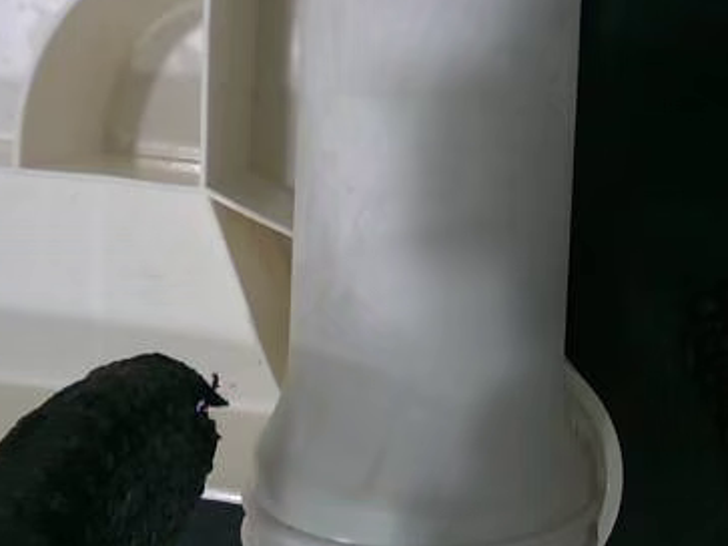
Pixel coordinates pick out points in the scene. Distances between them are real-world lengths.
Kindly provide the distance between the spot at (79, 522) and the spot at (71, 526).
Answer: 0.1 centimetres
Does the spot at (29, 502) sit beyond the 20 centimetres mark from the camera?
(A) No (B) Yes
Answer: (A) No
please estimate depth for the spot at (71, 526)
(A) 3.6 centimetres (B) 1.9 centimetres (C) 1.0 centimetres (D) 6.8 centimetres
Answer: (D) 6.8 centimetres
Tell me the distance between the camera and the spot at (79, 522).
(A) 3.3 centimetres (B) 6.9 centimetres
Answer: (B) 6.9 centimetres
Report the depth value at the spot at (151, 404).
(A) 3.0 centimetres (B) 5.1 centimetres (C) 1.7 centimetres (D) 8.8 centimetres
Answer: (D) 8.8 centimetres
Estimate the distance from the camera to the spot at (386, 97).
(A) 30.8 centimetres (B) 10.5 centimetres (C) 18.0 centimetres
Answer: (B) 10.5 centimetres
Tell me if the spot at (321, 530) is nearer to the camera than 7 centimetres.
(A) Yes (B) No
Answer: (B) No
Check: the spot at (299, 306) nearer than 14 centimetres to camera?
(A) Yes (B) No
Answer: (A) Yes
